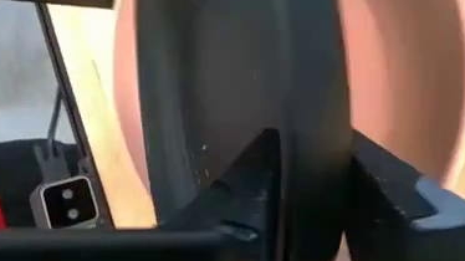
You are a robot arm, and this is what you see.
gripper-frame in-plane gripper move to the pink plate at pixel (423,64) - 2 inches to the right; 0 inches up.
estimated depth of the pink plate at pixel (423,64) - 6 inches.
